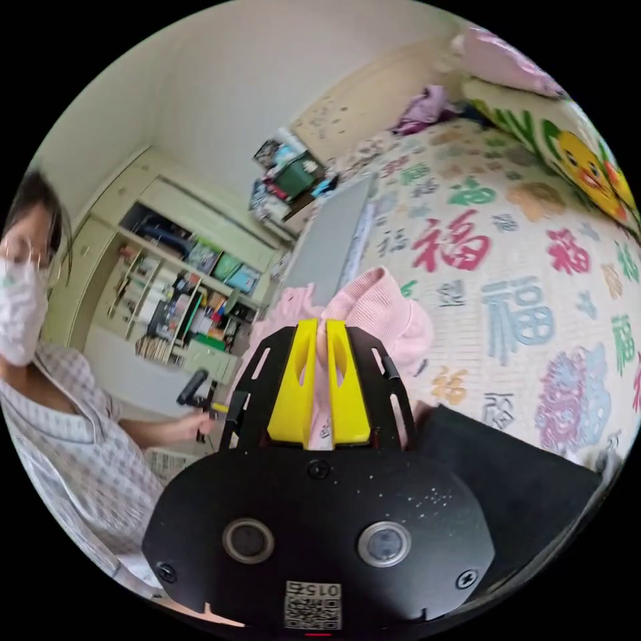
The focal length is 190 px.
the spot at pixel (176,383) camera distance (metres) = 2.33
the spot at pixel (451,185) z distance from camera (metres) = 0.39
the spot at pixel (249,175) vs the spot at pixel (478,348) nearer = spot at pixel (478,348)
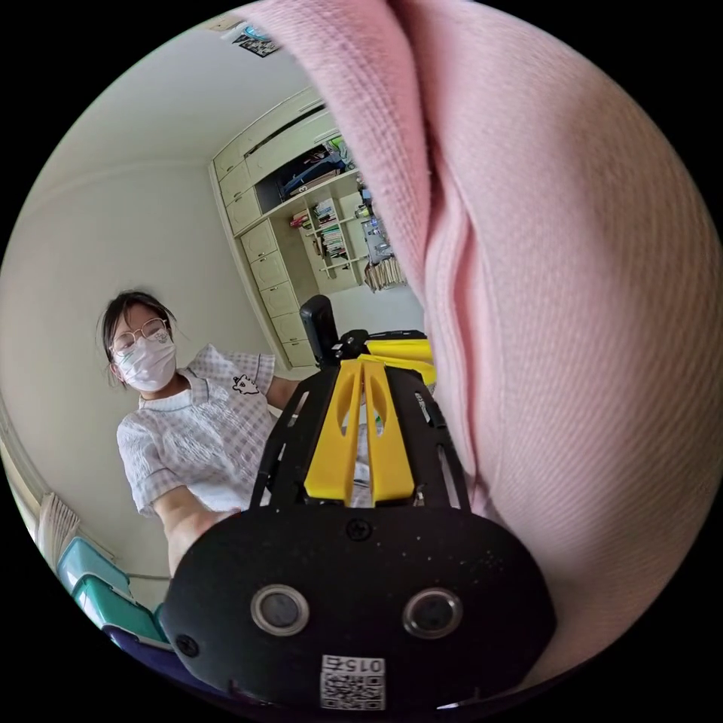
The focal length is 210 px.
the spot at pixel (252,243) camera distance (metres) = 2.33
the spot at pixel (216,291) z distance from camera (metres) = 2.21
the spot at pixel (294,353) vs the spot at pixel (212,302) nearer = spot at pixel (212,302)
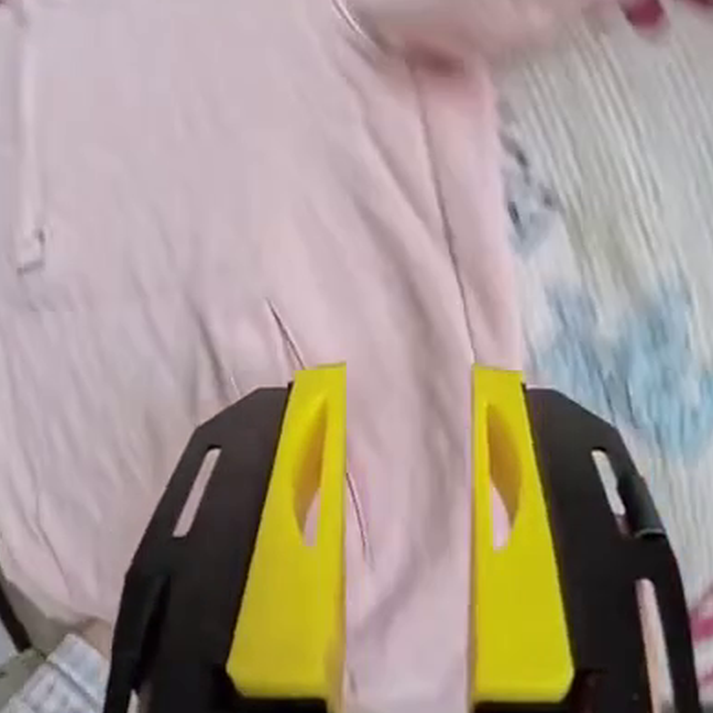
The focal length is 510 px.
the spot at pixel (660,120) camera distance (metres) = 0.20
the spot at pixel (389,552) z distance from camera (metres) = 0.31
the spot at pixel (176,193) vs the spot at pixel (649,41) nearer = spot at pixel (649,41)
